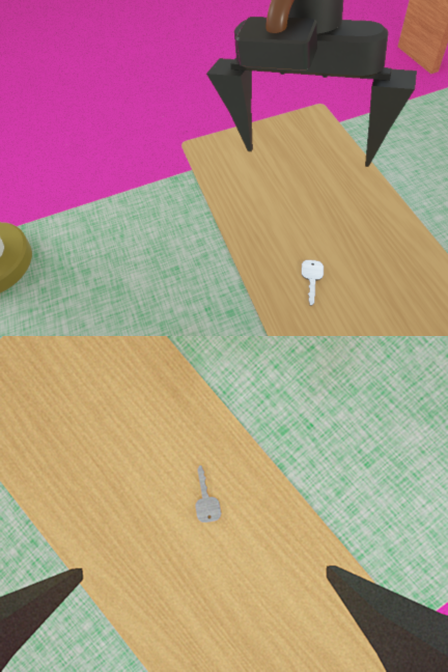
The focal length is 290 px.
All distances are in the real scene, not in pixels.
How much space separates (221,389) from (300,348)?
8.2 centimetres

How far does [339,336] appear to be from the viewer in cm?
26.5

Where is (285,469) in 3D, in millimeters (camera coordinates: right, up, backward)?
(58, 33, -274)

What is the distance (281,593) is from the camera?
10.81 inches

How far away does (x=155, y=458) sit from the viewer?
285mm

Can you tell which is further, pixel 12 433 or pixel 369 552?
pixel 12 433

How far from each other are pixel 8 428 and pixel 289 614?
1.125 ft

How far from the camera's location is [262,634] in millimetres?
278

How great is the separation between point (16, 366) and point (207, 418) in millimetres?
210

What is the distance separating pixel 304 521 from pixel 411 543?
97mm

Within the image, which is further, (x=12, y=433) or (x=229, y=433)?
(x=12, y=433)

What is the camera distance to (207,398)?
278mm

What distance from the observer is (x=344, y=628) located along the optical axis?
26.9 cm

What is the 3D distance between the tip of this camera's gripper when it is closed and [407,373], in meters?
0.26

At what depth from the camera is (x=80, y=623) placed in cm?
30.2

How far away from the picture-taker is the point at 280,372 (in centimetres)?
27.2

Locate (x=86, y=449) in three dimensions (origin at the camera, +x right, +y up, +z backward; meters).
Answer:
(-0.139, 0.055, -0.293)

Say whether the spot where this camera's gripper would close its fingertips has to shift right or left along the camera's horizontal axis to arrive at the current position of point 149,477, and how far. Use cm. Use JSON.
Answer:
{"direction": "left", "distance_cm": 6.5}

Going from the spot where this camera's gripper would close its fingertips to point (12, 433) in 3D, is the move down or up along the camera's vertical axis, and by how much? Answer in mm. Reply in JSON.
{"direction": "up", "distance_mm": 103}

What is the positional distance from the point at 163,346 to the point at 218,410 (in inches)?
3.28

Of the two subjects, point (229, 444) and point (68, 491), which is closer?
point (229, 444)

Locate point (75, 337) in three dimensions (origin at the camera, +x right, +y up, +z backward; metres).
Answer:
(-0.149, 0.168, -0.292)

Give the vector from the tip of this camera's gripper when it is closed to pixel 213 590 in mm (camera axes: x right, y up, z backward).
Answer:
(-1, -55, -156)

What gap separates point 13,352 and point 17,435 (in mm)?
86

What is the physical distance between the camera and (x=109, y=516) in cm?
29.2
